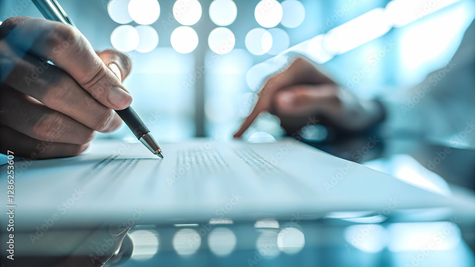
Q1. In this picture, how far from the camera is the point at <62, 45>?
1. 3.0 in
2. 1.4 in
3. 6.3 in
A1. 3.

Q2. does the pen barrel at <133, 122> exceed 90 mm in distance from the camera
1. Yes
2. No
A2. 1.

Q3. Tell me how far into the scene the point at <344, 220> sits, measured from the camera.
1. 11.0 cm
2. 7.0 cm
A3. 1.

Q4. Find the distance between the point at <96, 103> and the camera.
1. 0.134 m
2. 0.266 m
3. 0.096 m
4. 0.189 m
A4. 4.

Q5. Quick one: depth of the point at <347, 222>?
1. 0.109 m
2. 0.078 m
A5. 1.

